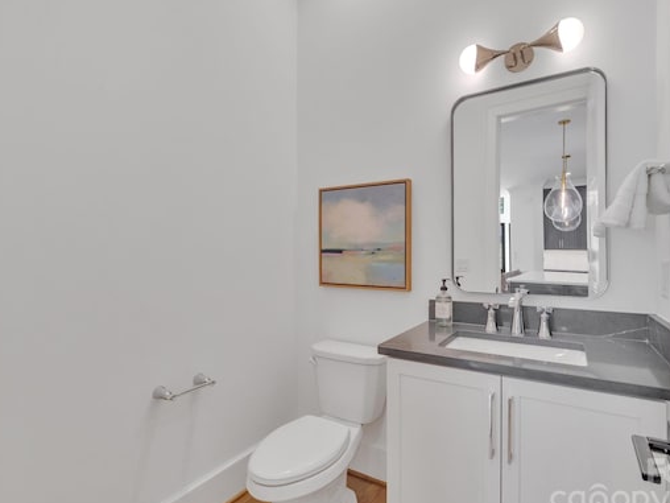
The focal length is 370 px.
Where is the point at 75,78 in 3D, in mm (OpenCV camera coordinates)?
(-869, -583, 1318)

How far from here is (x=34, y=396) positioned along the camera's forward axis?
1229 mm

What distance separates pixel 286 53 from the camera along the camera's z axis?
7.18 feet

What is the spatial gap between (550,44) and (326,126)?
115 centimetres

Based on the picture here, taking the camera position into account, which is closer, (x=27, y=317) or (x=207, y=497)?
(x=27, y=317)

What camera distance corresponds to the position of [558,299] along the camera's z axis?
57.2 inches

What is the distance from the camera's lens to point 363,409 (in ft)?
5.72

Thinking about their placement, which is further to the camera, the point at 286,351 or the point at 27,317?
the point at 286,351

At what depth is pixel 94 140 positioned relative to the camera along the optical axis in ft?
4.48

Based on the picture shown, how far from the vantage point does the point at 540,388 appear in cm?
106

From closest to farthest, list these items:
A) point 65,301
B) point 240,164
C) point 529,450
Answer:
point 529,450 → point 65,301 → point 240,164

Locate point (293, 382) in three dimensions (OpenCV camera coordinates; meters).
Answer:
(-0.24, 0.78, 2.20)

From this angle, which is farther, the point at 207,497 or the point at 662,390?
the point at 207,497

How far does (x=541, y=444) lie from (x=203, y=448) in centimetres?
142

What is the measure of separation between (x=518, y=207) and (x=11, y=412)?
1937 mm

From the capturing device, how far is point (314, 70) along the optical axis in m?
2.17

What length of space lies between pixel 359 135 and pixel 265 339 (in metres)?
1.22

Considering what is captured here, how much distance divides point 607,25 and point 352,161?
121 cm

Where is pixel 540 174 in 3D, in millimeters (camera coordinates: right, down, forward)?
(876, -325, 1506)

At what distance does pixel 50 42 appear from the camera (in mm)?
1264

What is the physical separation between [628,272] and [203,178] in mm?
1802

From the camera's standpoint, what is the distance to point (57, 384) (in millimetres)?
1278

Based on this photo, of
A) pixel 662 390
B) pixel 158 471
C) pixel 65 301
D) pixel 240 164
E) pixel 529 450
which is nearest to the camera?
pixel 662 390
